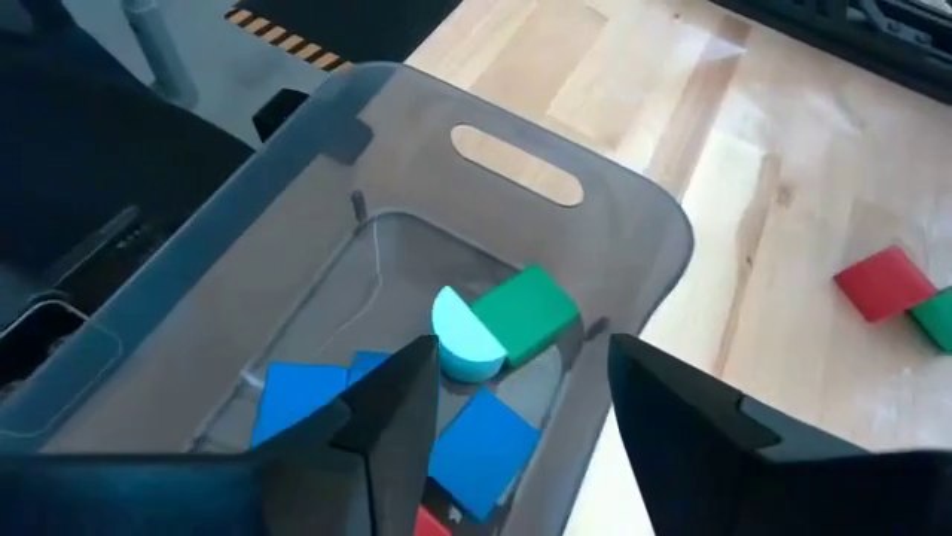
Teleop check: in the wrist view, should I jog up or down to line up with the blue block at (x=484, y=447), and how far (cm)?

Jog 6.3 cm down.

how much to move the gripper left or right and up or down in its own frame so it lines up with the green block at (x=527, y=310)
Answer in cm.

Go 0.9 cm to the right and 3.0 cm down.

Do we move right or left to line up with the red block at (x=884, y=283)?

Confirmed: right.

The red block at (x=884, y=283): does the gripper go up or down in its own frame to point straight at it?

For pointing at the red block at (x=884, y=283), the required vertical shift in the gripper's frame is down.

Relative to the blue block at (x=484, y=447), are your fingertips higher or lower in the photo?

In the photo, the fingertips appear higher than the blue block at (x=484, y=447).

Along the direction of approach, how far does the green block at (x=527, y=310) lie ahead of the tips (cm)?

Estimated 8.5 cm.

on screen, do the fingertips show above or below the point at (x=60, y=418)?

In the picture, the fingertips are above the point at (x=60, y=418).

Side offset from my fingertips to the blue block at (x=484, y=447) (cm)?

0.9 cm to the left, more or less.

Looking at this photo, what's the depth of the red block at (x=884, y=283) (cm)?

Maybe 24.2 cm.

